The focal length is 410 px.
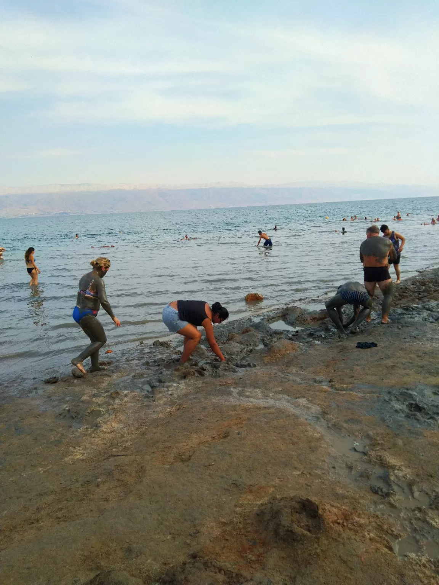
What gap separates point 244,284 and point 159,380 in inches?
336

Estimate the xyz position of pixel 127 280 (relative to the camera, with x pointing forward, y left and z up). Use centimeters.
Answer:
(1598, 363, 47)

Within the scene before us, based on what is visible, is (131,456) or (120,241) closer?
(131,456)

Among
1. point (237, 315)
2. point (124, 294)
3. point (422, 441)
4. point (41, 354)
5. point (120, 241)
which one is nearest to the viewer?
point (422, 441)

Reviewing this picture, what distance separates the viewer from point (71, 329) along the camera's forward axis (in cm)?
965

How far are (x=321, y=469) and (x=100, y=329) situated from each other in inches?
166

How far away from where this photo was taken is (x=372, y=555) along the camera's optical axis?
241 cm

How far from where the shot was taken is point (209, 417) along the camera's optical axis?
4.50 meters

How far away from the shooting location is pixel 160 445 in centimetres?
398

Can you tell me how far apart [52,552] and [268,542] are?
54.6 inches

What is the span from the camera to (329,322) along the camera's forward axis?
348 inches

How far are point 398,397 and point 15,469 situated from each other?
4064mm

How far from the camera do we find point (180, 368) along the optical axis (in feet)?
20.4

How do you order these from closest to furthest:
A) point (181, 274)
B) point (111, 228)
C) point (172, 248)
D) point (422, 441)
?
1. point (422, 441)
2. point (181, 274)
3. point (172, 248)
4. point (111, 228)

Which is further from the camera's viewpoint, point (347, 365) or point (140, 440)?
point (347, 365)

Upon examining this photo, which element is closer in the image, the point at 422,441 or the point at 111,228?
the point at 422,441

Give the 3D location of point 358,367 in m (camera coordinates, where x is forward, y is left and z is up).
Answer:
(5.79, -1.97, -1.07)

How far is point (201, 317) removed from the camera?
612 centimetres

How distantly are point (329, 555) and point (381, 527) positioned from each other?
18.8 inches

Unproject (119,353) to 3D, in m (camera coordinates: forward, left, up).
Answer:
(7.82, 1.92, -1.18)

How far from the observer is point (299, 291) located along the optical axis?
42.7 ft

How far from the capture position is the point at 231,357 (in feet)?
22.3

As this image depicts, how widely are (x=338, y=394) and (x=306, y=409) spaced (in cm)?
59
